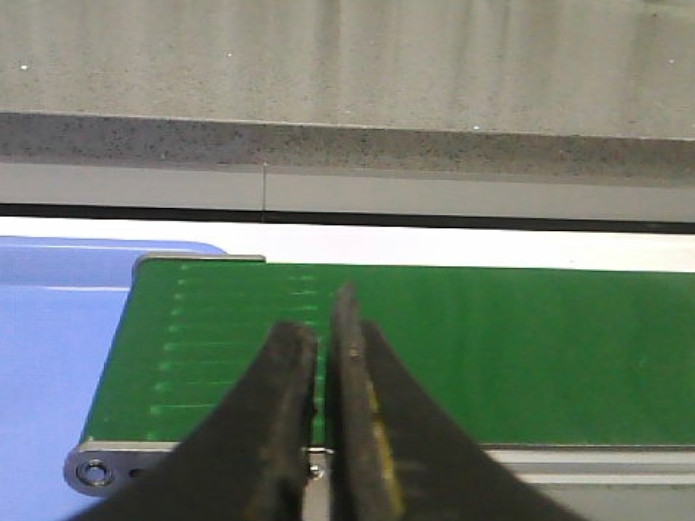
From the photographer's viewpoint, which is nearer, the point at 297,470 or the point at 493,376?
the point at 297,470

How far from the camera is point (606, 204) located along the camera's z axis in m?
0.641

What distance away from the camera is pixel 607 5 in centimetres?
112.6

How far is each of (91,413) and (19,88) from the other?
38.3 centimetres

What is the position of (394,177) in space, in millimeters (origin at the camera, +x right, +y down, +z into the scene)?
(40, -71, 610)

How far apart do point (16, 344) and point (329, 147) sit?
27.8 centimetres

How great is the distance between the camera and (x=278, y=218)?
0.628 m

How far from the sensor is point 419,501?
0.219 feet

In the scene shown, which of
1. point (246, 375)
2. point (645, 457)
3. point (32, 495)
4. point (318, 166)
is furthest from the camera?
point (318, 166)

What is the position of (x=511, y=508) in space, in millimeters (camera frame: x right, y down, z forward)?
(14, 22, 66)

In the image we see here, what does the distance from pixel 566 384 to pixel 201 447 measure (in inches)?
12.63

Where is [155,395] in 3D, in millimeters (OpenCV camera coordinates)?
(-89, 63, 340)

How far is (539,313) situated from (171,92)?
0.377m

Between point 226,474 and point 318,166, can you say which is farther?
point 318,166

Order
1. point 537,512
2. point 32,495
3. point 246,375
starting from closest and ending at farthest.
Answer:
point 537,512, point 246,375, point 32,495

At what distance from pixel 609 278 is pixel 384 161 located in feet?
0.713

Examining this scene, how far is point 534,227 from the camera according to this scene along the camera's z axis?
2.127 ft

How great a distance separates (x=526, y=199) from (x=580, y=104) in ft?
0.396

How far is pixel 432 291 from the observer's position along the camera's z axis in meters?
0.431

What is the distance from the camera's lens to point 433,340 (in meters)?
0.391

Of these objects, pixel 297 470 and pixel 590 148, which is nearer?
pixel 297 470

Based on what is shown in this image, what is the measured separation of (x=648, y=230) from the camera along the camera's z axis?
2.176 feet

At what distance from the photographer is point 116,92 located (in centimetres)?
60.9
